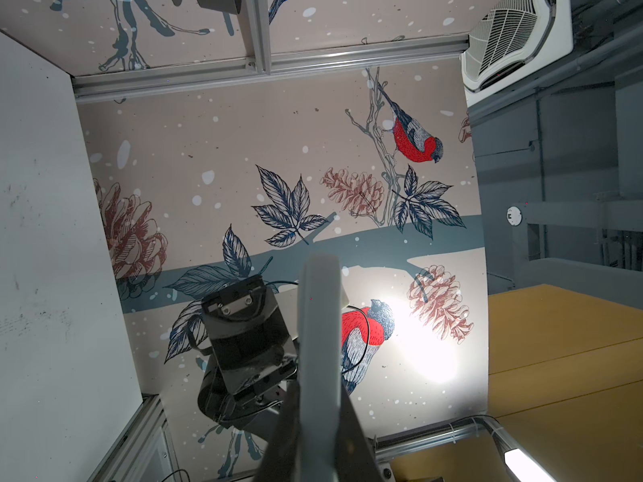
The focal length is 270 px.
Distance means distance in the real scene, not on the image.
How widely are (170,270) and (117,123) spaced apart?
1.159 ft

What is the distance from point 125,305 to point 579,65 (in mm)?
2471

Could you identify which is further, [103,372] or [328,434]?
[103,372]

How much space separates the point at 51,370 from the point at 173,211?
362 mm

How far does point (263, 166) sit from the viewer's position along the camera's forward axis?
67.8 cm

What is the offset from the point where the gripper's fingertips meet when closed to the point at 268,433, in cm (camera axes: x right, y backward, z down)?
(-7.0, -28.3, 19.9)

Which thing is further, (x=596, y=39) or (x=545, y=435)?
(x=596, y=39)

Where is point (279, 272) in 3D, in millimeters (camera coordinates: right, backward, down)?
(-112, -707, 75)

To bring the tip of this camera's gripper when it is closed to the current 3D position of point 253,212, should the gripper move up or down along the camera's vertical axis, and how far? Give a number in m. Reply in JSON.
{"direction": "up", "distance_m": 0.117}

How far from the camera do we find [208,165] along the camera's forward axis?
66.3 cm

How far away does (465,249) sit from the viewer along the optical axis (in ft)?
2.48

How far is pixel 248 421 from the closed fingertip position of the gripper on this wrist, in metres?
0.33

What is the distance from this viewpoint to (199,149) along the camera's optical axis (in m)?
0.66

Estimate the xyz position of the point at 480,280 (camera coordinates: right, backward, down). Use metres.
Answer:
(0.440, -0.772, 0.102)

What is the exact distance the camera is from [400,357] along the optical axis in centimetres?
78.3

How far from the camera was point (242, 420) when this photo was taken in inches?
13.94

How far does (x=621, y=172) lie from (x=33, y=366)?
2496mm

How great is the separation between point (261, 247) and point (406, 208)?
39.2cm

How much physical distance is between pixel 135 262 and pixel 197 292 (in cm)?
16.7

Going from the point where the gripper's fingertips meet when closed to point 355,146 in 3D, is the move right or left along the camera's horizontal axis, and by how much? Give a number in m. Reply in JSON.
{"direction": "right", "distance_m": 0.089}

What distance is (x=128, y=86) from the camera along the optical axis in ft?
2.01

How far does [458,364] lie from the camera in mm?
815

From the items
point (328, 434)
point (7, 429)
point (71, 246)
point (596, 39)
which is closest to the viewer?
point (328, 434)

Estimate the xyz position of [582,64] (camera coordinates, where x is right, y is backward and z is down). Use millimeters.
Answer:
(1504, -1589, -956)

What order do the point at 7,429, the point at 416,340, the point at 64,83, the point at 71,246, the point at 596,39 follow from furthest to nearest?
the point at 596,39 > the point at 416,340 > the point at 64,83 > the point at 71,246 > the point at 7,429

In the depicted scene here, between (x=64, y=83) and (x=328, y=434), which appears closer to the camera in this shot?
(x=328, y=434)

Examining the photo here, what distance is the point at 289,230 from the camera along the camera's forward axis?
69.9 centimetres
